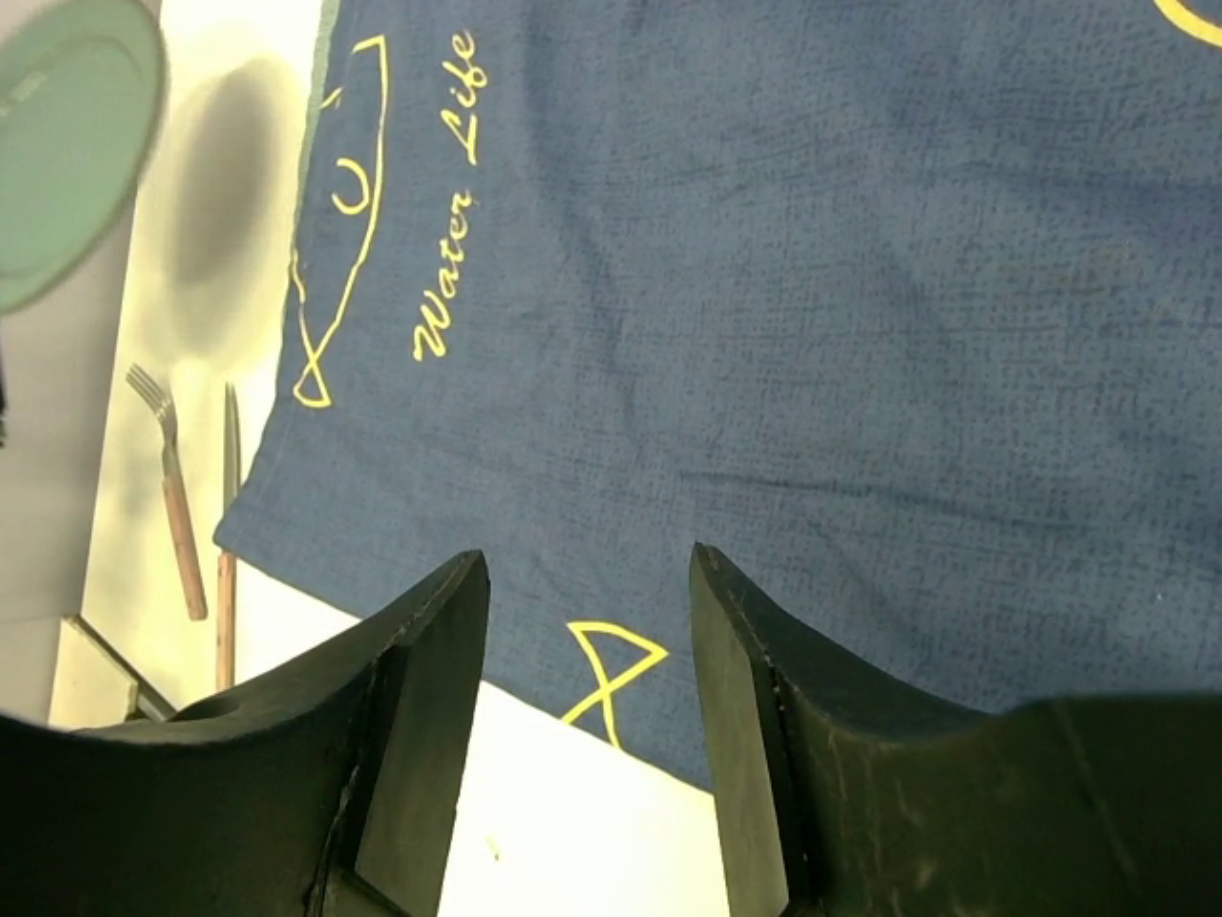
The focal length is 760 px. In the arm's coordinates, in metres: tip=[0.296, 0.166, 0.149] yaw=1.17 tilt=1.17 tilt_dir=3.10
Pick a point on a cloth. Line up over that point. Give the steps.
Cloth: at (829, 291)
Where the gripper would land: (842, 570)
Gap right in the image ≈ 0.004 m
Gap up in the image ≈ 0.091 m
Image right, in the arm's axes = (cos(yaw), sin(yaw)) = (cos(1.17), sin(1.17)) = (0.390, 0.921)
Image up, in the arm's axes = (-sin(yaw), cos(yaw)) = (-0.921, 0.390)
Move = gap right × image right + gap up × image up = 0.004 × (0.390, 0.921) + 0.091 × (-0.921, 0.390) = (-0.082, 0.039) m
Target = tip + move = (0.296, 0.166) + (-0.082, 0.039) = (0.214, 0.205) m
Length of the move = √((-0.082)² + 0.039²) = 0.091 m
Lined up before moving (within 0.02 m)? 0.091 ≥ 0.02, so no
